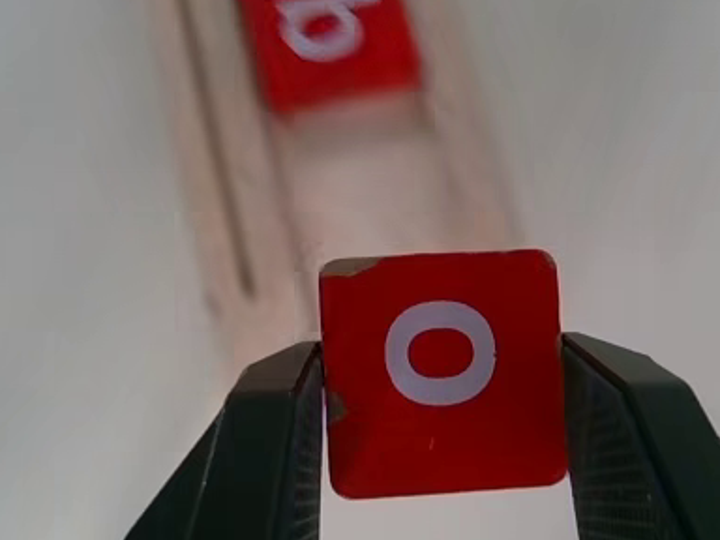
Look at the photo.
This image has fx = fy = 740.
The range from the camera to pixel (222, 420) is 8 cm.
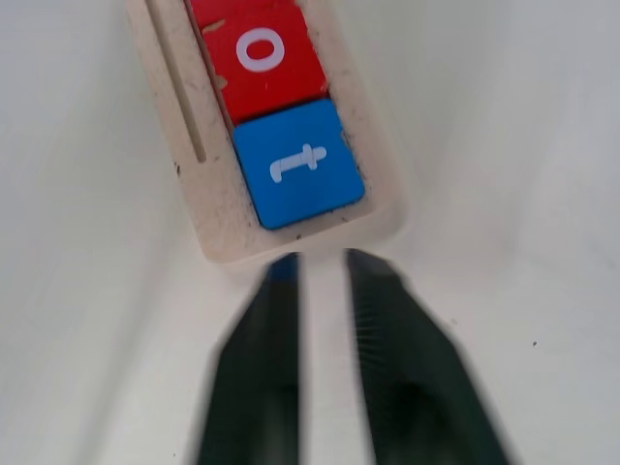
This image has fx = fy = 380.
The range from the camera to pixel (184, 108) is 12 cm.
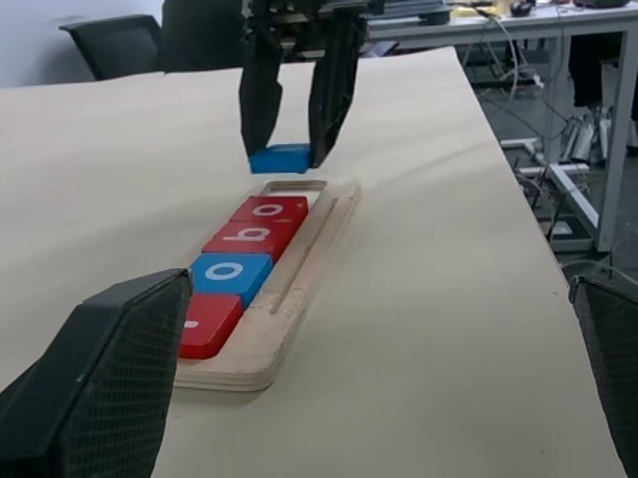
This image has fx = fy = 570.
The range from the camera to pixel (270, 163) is 31 cm.
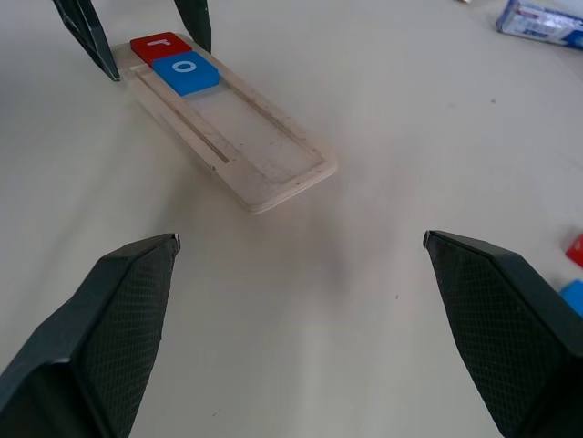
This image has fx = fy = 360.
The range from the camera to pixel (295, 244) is 20 cm.
